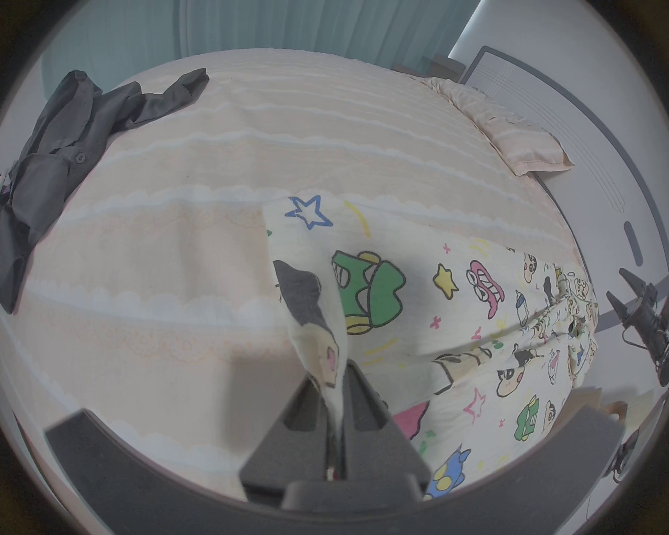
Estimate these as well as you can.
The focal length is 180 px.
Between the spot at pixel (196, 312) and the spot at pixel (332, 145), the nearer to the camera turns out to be the spot at pixel (196, 312).
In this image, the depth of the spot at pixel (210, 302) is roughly 3.2 in.
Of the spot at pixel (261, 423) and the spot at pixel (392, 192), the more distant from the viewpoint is the spot at pixel (392, 192).
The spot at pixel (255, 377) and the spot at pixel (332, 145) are 7.5 in apart.
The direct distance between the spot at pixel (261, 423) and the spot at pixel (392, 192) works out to 7.0 in.
